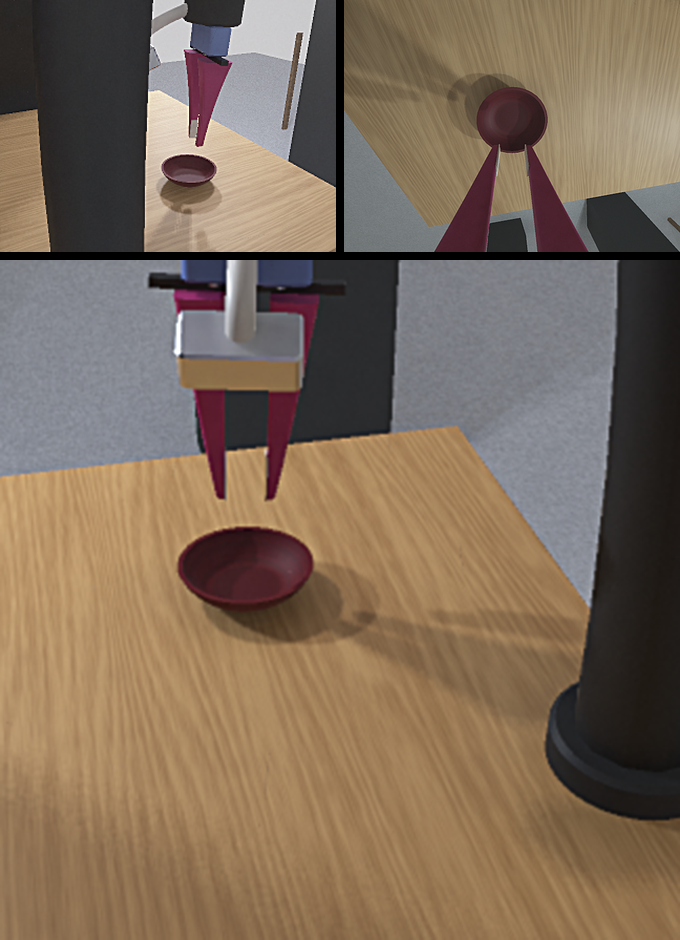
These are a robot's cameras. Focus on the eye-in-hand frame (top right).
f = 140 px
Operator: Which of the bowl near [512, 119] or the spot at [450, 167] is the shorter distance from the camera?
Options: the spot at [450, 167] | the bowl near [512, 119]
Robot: the bowl near [512, 119]
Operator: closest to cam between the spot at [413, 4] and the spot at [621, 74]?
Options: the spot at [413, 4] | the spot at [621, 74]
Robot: the spot at [413, 4]
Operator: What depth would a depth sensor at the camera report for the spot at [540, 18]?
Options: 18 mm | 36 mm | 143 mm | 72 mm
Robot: 143 mm
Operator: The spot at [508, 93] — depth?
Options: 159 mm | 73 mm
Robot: 159 mm
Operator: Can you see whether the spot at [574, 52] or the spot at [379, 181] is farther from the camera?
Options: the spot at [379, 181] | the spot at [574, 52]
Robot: the spot at [379, 181]
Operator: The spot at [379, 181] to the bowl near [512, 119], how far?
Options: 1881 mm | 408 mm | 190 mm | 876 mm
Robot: 1881 mm
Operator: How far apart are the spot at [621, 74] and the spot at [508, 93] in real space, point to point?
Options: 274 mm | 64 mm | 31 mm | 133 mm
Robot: 133 mm
